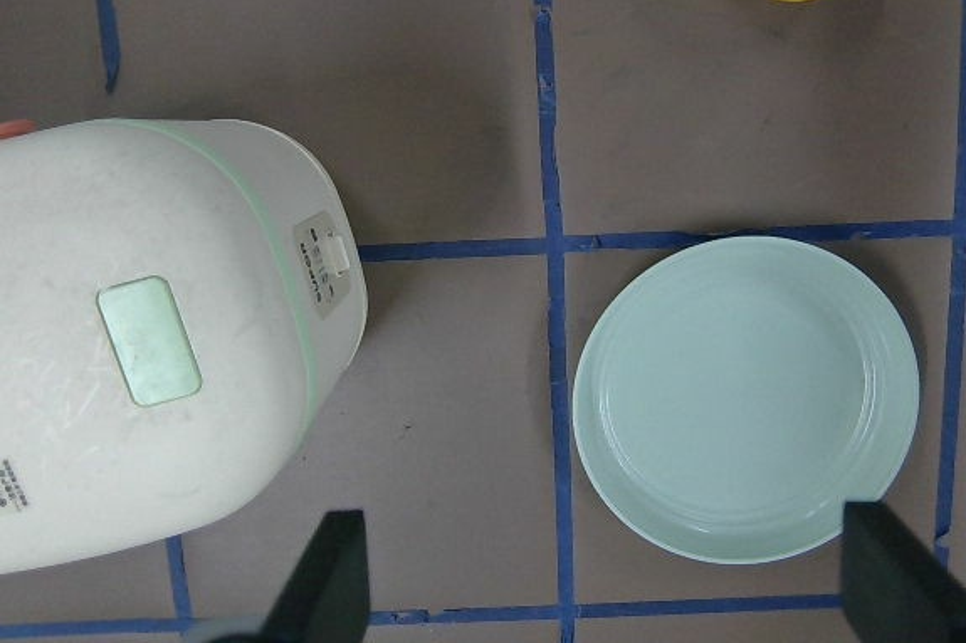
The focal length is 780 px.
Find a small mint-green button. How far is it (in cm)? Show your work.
Location: (140, 311)
Endpoints: (129, 282), (170, 399)
Span in pixels = √((170 − 129)² + (399 − 282)²) = 124 px
Physical span ≈ 4.4 cm
Distance from the camera = focal length × physical span ÷ span in pixels = 780 × 4.4 ÷ 124 = 27.7 cm
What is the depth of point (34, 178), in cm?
26.9
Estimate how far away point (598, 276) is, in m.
0.465
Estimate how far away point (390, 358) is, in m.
0.475
